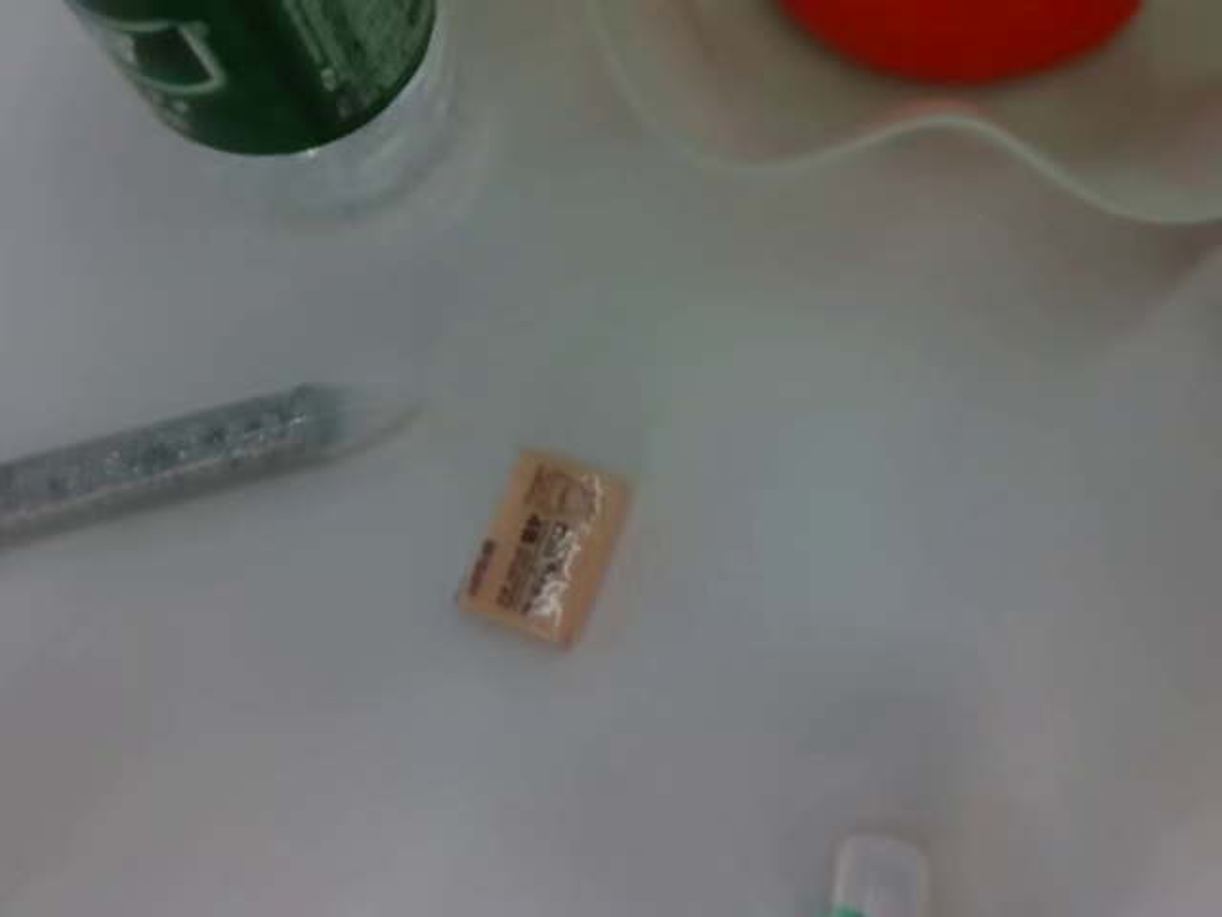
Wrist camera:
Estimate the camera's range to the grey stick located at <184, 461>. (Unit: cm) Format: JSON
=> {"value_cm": 21.5}
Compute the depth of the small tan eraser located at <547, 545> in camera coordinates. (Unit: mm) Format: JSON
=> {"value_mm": 207}
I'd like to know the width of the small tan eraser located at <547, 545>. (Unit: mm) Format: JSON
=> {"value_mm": 23}
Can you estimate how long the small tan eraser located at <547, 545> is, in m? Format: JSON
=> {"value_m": 0.033}
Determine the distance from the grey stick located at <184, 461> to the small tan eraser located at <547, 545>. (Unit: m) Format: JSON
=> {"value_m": 0.070}
